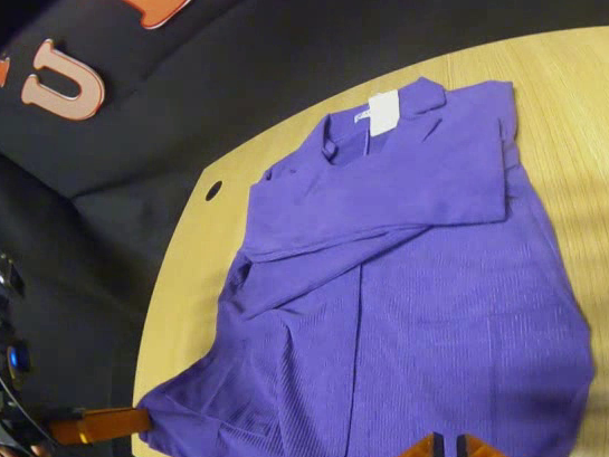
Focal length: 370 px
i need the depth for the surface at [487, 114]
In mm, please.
Relative to the camera, the surface at [487, 114] sits at a depth of 351 mm.
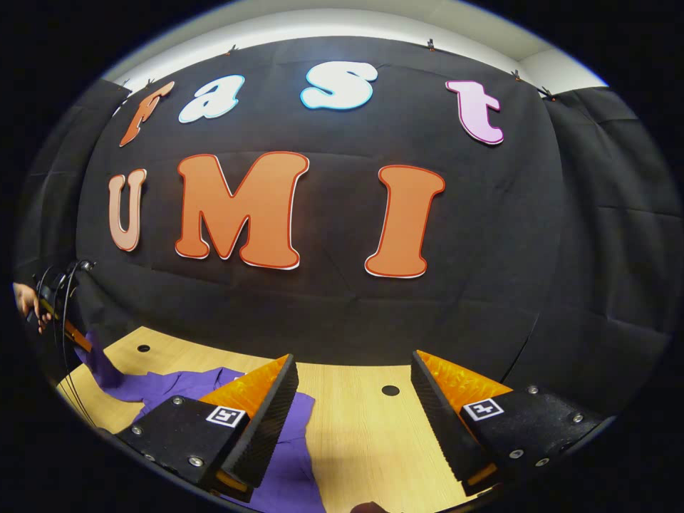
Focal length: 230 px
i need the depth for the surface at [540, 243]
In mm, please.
Relative to the camera, the surface at [540, 243] sits at a depth of 531 mm.
